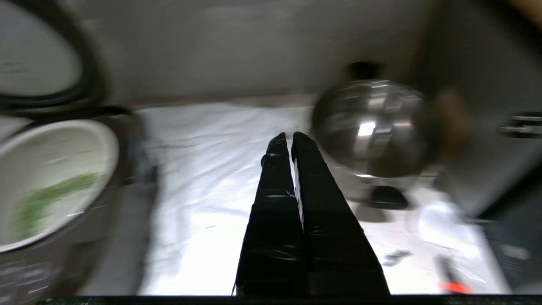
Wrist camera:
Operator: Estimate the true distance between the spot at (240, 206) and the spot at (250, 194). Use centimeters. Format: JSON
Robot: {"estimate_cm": 3.1}
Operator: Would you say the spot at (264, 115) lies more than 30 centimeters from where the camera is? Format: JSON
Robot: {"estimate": true}
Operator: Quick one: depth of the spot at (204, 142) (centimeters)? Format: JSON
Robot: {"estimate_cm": 62.2}
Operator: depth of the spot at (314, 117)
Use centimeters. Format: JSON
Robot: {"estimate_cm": 58.3}
